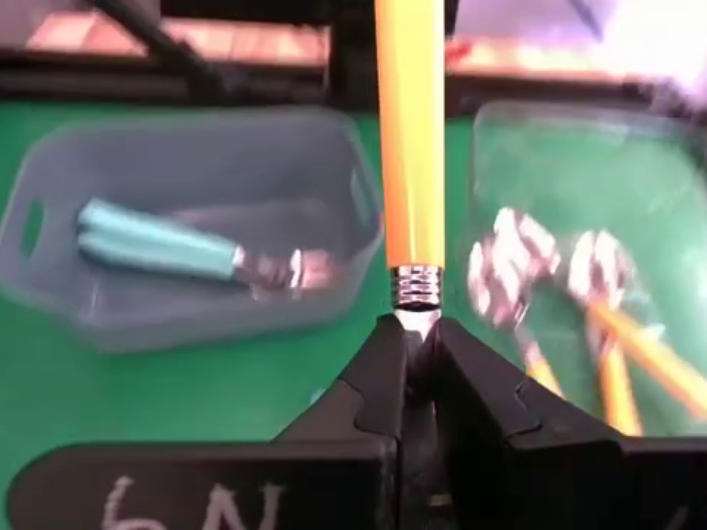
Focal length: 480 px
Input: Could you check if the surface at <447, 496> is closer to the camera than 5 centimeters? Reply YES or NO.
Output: NO
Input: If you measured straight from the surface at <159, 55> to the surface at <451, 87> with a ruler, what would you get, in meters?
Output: Roughly 0.292 meters.
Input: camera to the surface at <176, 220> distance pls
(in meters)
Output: Close to 0.370 meters.
